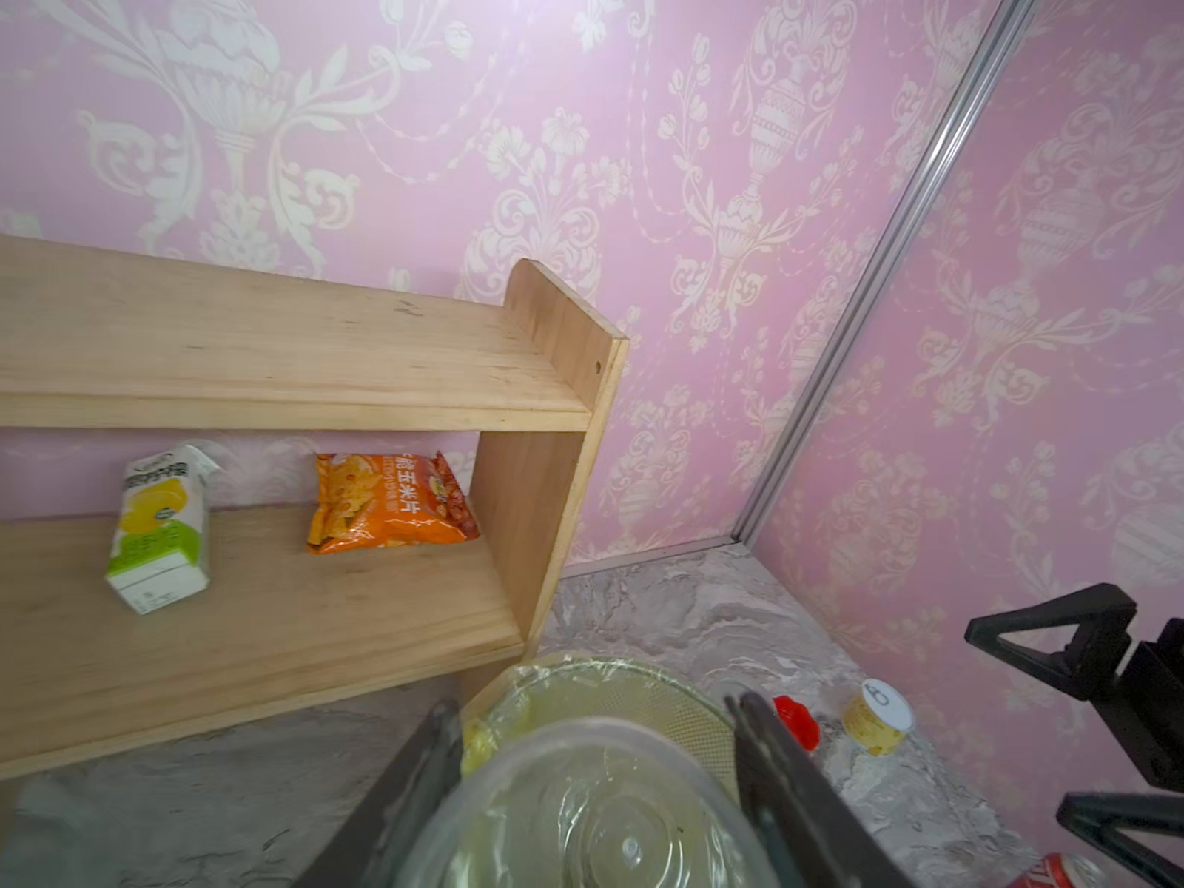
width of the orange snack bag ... 0.087 metres
